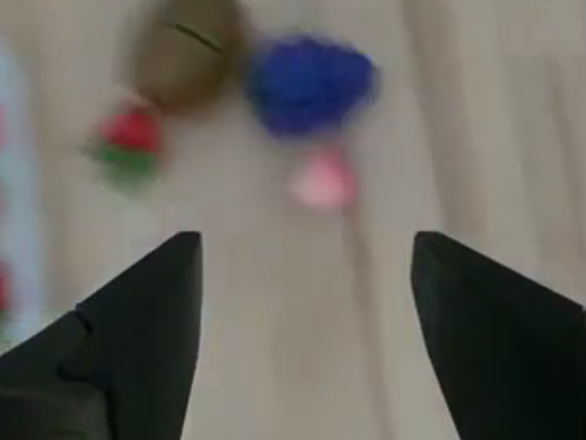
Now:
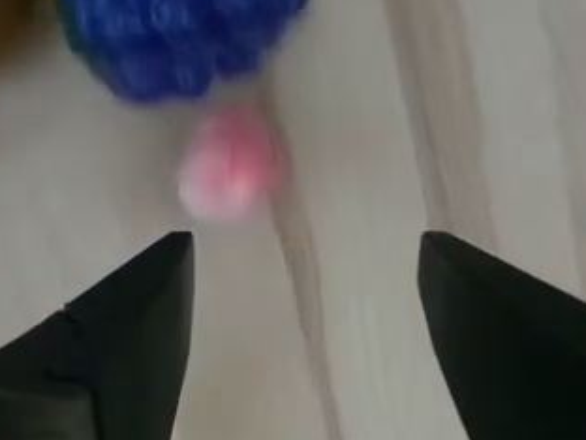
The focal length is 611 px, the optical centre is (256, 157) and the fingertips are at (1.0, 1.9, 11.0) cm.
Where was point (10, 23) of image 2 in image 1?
[213, 88]
